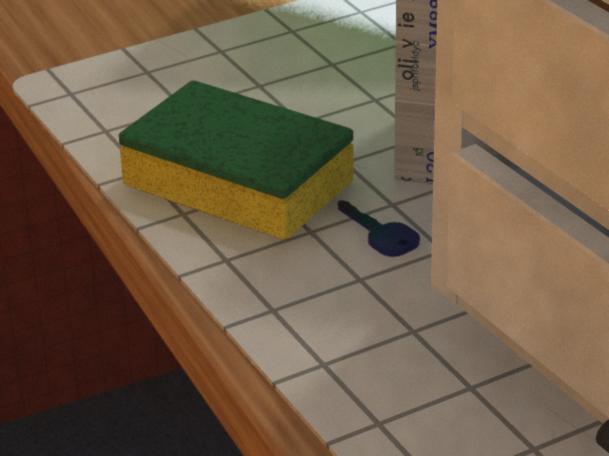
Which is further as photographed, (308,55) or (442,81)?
(308,55)

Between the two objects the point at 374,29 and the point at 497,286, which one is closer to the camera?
the point at 497,286

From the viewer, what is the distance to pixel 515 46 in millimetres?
611

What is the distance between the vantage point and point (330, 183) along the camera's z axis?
78.0 cm

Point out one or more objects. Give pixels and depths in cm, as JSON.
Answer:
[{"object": "key", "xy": [383, 234], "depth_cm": 76.1}]

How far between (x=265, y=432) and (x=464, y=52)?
156 mm

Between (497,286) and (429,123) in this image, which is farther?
(429,123)

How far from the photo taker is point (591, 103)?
0.585m

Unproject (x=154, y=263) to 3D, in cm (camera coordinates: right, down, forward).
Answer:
(-6.2, 1.5, 75.6)

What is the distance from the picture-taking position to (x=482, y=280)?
26.69 inches

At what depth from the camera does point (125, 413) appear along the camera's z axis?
1987mm

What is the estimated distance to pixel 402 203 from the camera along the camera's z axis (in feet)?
2.575

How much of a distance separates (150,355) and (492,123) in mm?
1415

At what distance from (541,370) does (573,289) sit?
6.6 centimetres

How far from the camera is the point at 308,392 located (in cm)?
68.0

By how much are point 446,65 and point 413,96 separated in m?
0.102

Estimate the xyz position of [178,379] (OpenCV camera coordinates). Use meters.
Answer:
(-0.141, 0.170, 2.035)

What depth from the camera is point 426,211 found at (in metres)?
0.780
